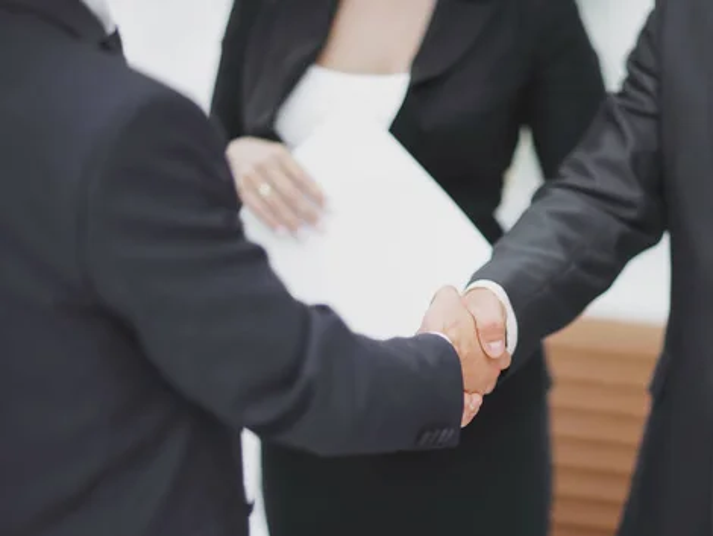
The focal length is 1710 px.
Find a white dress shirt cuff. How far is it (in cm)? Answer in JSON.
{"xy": [508, 312], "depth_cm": 210.8}
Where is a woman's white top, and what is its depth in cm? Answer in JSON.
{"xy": [339, 100], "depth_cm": 224.8}
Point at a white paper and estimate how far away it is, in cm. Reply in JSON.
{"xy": [373, 234], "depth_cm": 212.0}
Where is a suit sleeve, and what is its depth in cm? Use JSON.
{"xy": [243, 304], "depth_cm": 168.1}
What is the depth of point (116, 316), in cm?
165.6
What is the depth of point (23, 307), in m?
1.625
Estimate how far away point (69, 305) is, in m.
1.627
